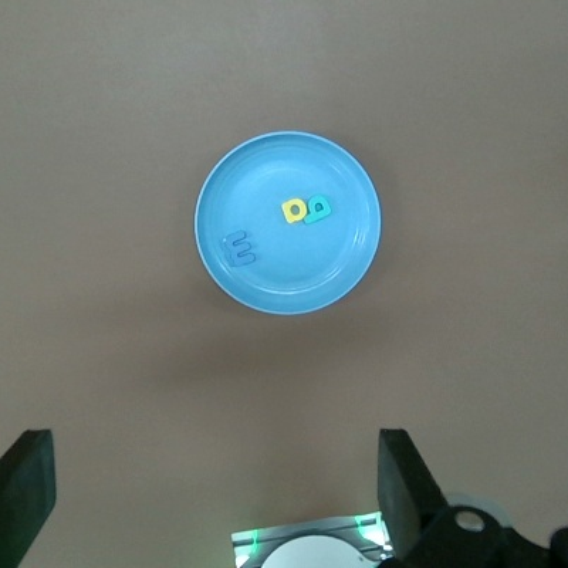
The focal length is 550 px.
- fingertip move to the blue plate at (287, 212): Right by 1.9 in, up by 1.8 in, forward by 17.4 in
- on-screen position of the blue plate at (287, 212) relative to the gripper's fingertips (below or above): Above
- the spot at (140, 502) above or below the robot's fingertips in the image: Below
